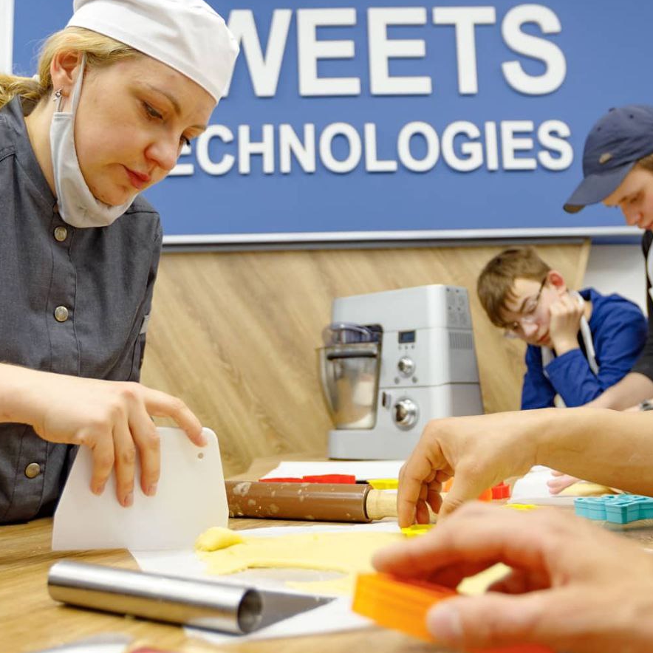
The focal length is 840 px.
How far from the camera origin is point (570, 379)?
2.18 meters

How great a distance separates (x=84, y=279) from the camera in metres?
1.11

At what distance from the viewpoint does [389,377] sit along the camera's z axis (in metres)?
2.10

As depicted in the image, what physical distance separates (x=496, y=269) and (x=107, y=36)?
1.41 meters

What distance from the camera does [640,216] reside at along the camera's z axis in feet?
6.72

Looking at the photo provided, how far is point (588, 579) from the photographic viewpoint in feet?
1.33

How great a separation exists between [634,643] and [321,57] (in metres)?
2.26

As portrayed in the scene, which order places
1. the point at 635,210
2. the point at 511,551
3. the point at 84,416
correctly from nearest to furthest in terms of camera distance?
the point at 511,551 < the point at 84,416 < the point at 635,210

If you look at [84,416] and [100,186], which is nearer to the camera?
[84,416]

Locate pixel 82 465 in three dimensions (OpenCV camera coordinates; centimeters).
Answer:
(-22, 12, 76)

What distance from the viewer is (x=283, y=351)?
2436 mm

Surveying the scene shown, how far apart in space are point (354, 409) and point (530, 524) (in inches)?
67.9

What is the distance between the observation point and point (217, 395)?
2409 millimetres

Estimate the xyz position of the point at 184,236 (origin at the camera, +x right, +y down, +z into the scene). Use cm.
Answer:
(-41, -26, 240)

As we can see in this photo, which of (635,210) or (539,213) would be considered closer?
(635,210)

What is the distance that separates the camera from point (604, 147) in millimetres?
2009

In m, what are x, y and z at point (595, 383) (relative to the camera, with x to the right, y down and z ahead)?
(0.69, 0.15, 2.19)

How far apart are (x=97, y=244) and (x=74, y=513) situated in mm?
473

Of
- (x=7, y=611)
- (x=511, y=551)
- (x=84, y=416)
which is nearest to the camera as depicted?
(x=511, y=551)

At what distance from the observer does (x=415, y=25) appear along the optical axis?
8.11 feet

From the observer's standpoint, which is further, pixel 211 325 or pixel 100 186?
pixel 211 325

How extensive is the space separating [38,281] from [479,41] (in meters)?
1.83

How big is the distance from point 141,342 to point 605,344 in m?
1.43
